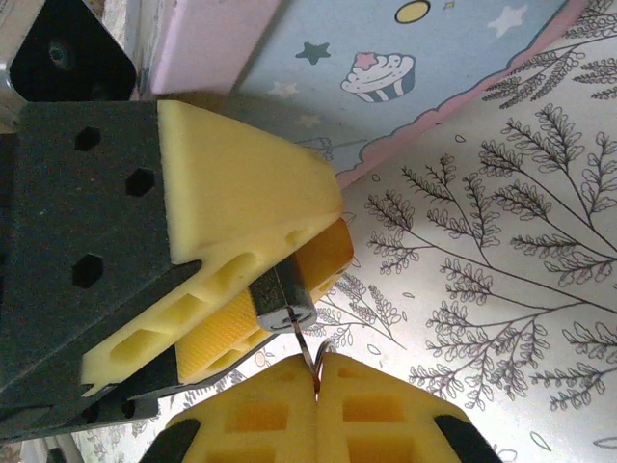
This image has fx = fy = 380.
Q: point (237, 303) or point (142, 177) nearer to camera
[A] point (237, 303) [B] point (142, 177)
A: [B]
Q: I need the actual distance from point (59, 305) to point (237, 303), not the on-screen one.
[A] 4.4 cm [B] 20.0 cm [C] 9.4 cm
A: [A]
Q: How far into the scene is point (59, 305), counting from the camera?
[A] 8.8 cm [B] 6.1 cm
A: [B]
